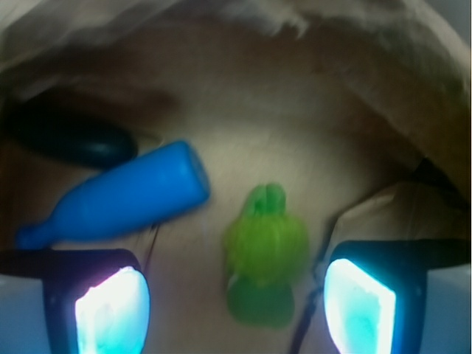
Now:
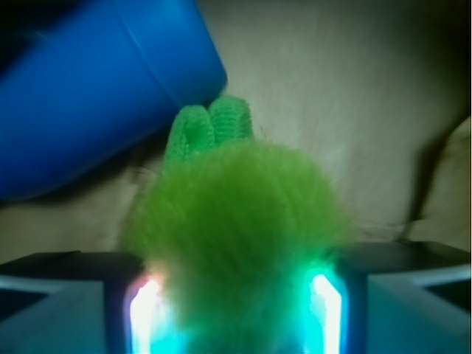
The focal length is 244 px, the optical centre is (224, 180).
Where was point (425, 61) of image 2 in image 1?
[342, 156]
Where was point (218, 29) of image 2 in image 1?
[205, 133]
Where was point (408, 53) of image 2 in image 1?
[331, 150]
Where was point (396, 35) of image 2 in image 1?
[323, 138]
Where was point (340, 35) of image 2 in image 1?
[284, 139]
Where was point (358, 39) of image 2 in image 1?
[296, 141]
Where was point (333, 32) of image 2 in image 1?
[280, 137]
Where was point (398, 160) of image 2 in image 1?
[316, 220]
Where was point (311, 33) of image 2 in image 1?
[265, 137]
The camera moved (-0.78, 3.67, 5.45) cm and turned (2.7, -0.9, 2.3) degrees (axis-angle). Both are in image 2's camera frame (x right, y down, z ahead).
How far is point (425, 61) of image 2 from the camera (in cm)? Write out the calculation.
In image 1: (342, 156)
Lens distortion: too large to triangulate
Estimated depth ≈ 8.8 cm
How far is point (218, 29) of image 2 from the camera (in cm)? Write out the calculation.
In image 1: (205, 133)
Lens distortion: too large to triangulate
Estimated depth ≈ 9.0 cm
